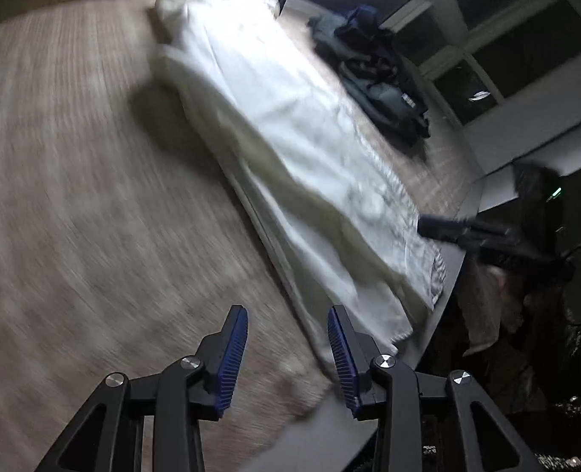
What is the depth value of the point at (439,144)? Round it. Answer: approximately 67 cm
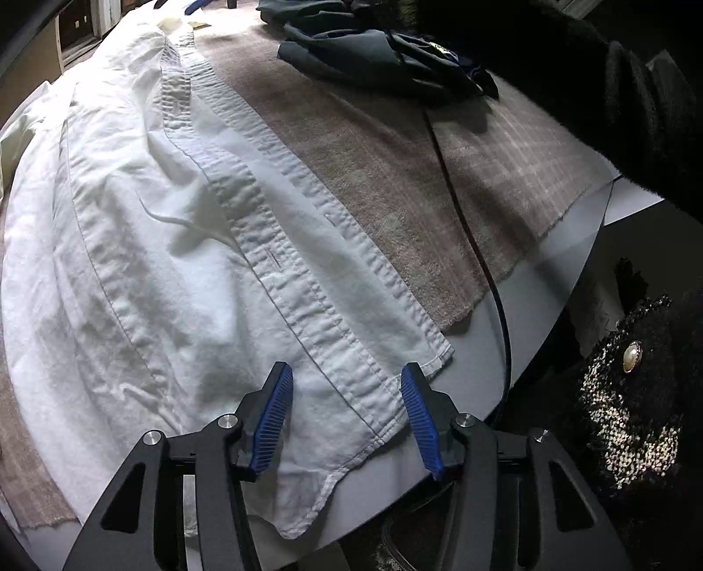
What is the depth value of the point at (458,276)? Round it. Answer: approximately 15 cm
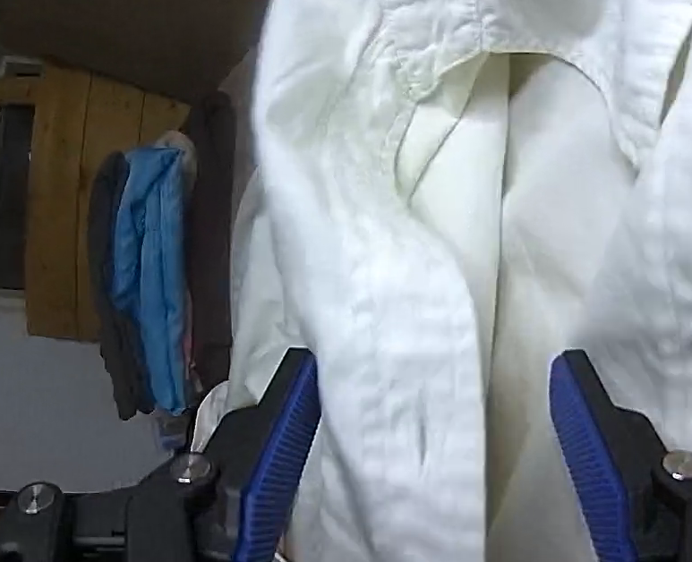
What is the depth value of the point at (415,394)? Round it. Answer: approximately 13 cm
